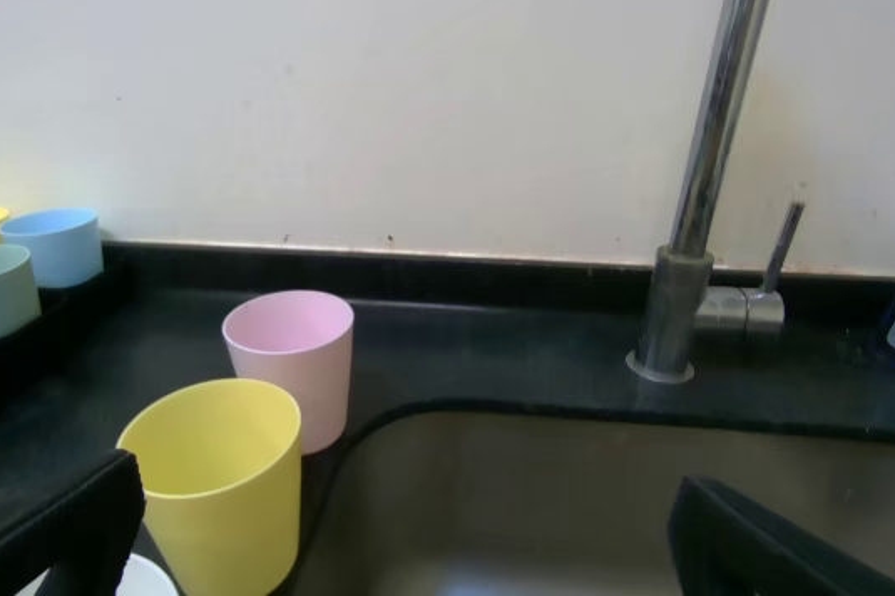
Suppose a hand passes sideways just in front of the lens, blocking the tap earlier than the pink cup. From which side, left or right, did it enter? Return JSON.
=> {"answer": "right"}
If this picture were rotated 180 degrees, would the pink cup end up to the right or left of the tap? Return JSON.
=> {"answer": "right"}
